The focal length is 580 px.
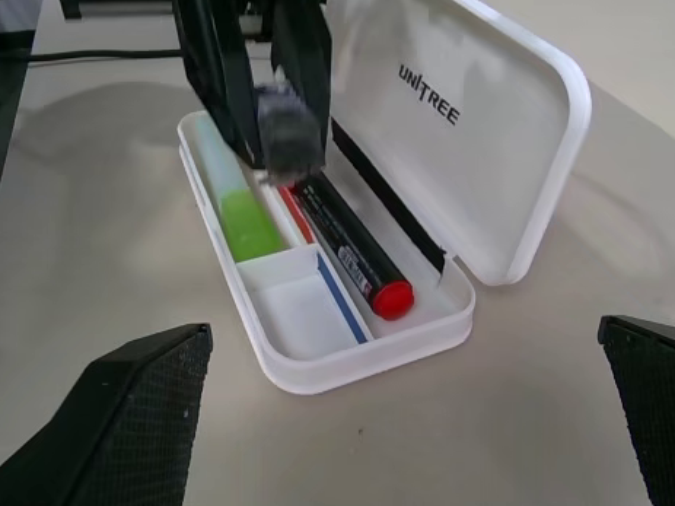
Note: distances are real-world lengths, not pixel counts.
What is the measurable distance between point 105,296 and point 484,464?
0.499ft

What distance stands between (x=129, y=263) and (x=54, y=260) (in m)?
0.031

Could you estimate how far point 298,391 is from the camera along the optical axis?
18.2cm

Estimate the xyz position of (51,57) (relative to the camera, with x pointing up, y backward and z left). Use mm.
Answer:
(122, -374, 179)

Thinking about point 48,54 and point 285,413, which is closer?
point 285,413

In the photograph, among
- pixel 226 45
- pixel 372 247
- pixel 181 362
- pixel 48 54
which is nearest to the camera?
pixel 181 362

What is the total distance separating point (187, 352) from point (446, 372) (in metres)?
0.122

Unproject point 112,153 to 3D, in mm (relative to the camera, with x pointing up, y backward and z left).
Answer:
(49, -296, 112)

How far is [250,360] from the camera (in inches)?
7.88

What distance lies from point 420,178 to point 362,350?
8.9 cm

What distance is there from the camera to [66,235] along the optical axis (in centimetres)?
25.0

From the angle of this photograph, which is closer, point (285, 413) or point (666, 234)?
point (285, 413)

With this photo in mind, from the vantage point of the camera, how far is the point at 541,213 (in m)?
0.176

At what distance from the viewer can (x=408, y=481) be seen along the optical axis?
16.3 centimetres

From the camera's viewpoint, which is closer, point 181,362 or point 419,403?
point 181,362

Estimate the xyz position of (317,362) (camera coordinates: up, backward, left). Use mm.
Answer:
(-34, -175, 6)

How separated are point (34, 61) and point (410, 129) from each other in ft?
0.873

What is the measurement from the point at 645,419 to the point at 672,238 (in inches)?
7.71

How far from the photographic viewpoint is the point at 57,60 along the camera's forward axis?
14.82 inches

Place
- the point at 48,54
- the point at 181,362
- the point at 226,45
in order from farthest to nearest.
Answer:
the point at 48,54 → the point at 226,45 → the point at 181,362

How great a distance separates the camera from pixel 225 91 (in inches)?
6.37

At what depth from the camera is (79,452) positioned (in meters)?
0.060

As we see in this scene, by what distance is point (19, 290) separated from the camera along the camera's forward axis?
22.5 cm
